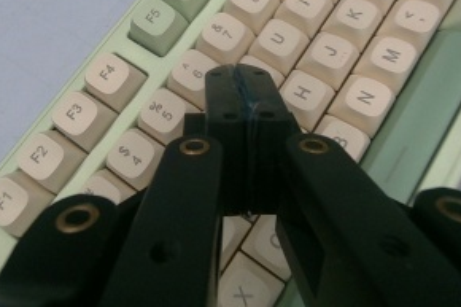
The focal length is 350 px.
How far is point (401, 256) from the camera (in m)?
0.052
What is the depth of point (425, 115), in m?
0.115
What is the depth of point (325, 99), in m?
0.122
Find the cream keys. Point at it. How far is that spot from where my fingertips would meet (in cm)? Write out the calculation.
Where the fingertips would meet: pixel (231, 101), depth ~ 10.8 cm
Cream keys: pixel (309, 94), depth ~ 12.1 cm
Forward = object depth - fingertip depth = 12.1 - 10.8 = 1.3 cm
Right of the fingertips ~ 2.8 cm
Down from the fingertips ~ -0.3 cm
Total distance = sqrt(forward**2 + right**2 + down**2) = sqrt(1.3**2 + 2.8**2 + (-0.3)**2) = 3.1 cm
